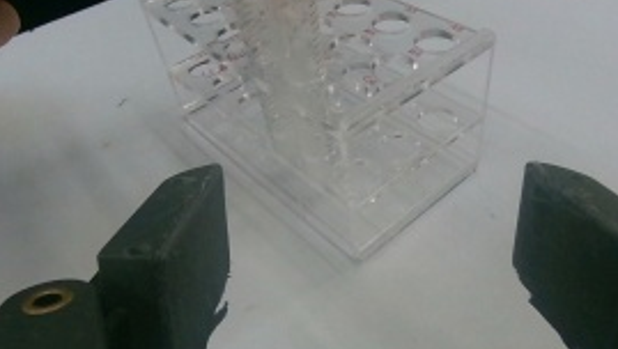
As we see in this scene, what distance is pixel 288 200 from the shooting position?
0.242 m

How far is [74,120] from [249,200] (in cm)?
14.3

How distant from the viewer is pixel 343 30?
0.215 m

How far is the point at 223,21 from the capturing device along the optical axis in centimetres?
22.7

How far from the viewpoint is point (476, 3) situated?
1.166 ft

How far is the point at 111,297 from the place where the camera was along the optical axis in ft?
0.239

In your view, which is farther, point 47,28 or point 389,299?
point 47,28

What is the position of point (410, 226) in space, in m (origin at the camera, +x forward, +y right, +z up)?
(0.222, 0.046, -0.023)

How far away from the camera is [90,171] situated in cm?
28.0

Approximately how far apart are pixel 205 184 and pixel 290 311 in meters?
0.119

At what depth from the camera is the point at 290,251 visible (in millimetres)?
220

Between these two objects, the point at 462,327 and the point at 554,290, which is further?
the point at 462,327

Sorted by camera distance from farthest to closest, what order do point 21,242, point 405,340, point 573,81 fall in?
point 573,81 → point 21,242 → point 405,340

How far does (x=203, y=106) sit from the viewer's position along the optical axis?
0.303 metres

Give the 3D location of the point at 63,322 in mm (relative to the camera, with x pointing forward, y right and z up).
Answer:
(65, -31, -19)

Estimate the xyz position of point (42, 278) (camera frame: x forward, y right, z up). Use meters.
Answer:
(0.230, -0.120, -0.048)

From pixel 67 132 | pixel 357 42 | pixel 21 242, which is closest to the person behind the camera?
pixel 357 42

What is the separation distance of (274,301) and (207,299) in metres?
0.118

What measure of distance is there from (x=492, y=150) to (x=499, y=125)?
0.021 metres

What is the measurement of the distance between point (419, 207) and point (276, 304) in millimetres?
77

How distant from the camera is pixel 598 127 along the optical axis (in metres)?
0.249

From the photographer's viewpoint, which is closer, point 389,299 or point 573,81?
point 389,299

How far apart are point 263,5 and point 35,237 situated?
0.165 m
